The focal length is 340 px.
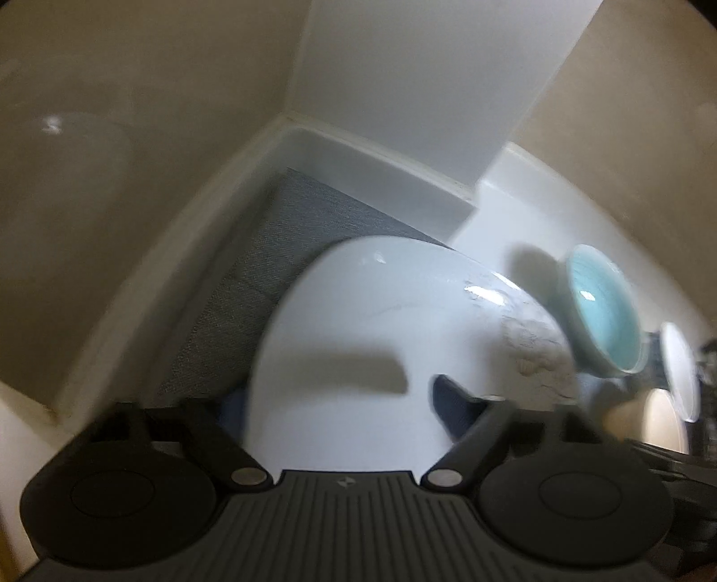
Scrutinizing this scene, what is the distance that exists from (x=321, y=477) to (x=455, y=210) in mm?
206

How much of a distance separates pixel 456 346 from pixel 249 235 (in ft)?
0.438

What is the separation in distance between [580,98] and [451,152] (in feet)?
0.665

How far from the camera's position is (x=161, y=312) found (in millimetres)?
130

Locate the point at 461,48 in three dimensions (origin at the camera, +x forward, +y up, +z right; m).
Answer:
(0.137, 0.136, 0.061)

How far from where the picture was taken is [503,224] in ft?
0.997

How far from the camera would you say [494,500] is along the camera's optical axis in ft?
0.163

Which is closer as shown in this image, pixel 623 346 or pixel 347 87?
pixel 347 87

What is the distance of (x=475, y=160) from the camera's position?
0.196m

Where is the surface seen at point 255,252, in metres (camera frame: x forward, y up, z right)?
(0.174, 0.024, -0.051)

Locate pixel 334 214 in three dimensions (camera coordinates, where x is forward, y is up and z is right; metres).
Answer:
(0.209, 0.053, -0.010)

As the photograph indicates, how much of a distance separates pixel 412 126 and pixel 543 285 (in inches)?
7.67

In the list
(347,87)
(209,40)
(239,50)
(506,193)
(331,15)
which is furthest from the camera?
(506,193)

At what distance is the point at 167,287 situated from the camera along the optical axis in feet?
0.420

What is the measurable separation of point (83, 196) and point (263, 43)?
11.7 cm

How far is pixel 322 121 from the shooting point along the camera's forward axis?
19.9 cm

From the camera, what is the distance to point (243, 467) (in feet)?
0.204

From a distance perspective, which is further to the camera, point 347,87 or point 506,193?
point 506,193

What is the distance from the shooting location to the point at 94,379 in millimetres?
93

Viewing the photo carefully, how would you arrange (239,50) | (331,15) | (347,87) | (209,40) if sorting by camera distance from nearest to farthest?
(209,40) < (239,50) < (331,15) < (347,87)

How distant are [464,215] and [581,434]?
18.1 cm

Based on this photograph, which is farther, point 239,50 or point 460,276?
point 460,276

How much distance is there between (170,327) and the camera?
0.463 ft
